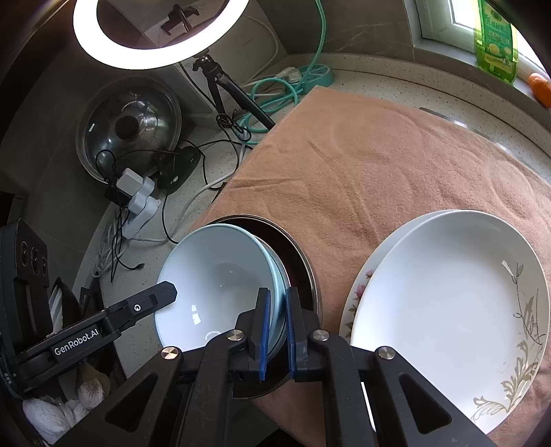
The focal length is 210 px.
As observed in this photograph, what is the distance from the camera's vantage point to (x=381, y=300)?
12.9cm

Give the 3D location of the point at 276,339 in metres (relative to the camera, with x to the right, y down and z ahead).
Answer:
(0.000, 0.059, 0.115)

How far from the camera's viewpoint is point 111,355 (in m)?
0.335

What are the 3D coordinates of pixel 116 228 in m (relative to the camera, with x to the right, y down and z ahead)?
(-0.420, -0.028, 0.443)

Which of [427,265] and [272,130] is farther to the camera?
[272,130]

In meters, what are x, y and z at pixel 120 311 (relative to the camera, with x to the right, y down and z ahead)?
(-0.102, 0.047, 0.106)

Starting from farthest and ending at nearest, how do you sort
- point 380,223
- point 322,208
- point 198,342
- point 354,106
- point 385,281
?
point 354,106 > point 322,208 > point 380,223 > point 198,342 > point 385,281

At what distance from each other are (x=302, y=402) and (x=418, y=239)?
173mm

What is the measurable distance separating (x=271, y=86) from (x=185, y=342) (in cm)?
57.9

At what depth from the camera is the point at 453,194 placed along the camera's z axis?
16.1 centimetres

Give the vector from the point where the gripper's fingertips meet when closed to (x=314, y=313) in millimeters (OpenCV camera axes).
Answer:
(17, -1, -33)

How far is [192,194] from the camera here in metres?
0.391

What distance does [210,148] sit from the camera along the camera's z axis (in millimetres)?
436

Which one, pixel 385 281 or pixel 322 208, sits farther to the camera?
pixel 322 208

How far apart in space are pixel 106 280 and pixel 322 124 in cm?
62.9

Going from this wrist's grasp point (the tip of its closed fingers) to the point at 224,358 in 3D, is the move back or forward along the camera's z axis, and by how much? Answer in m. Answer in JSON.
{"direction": "back", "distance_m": 0.065}

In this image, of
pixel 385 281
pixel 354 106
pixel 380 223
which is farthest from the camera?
pixel 354 106

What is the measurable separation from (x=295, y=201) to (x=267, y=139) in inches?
5.02

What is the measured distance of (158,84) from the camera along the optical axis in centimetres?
39.2

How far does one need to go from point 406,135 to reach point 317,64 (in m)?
0.342

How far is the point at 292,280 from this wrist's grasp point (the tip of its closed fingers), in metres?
0.014

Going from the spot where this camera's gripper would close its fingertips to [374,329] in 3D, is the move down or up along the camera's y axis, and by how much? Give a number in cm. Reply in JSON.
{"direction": "down", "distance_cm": 2.6}

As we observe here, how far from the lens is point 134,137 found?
1.324ft

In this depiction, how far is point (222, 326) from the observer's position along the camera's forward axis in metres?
0.162

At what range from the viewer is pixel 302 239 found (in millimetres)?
221

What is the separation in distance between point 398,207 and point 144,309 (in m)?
0.240
